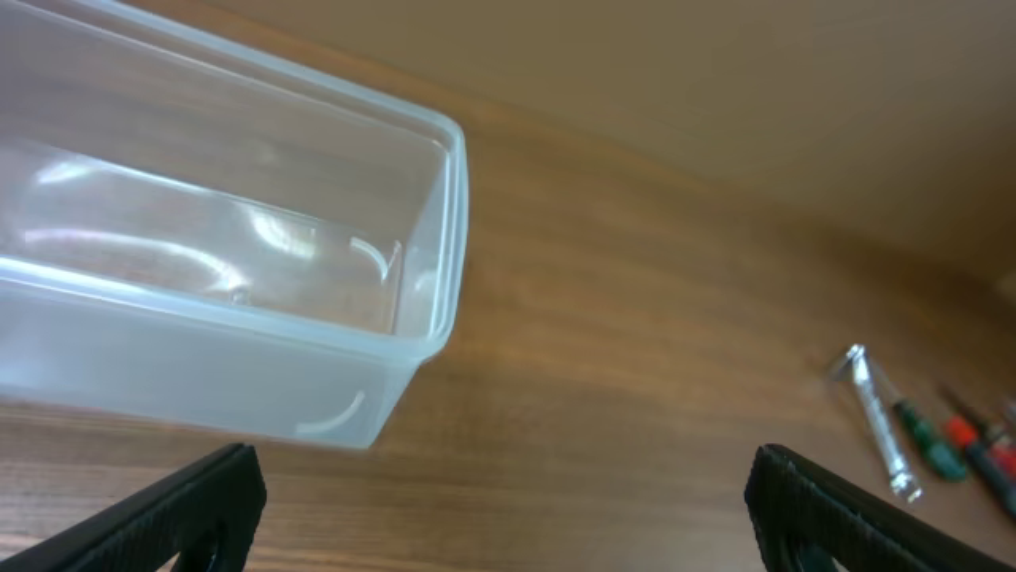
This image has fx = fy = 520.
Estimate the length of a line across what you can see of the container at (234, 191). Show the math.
Physical span ≈ 19.2 cm
Edge pixels: (187, 422), (244, 48)
Span in pixels = √((244 - 187)² + (422 - 48)²) = 378 px
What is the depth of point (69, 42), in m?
0.264
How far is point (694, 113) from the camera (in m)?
0.638
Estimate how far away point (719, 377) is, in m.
0.400
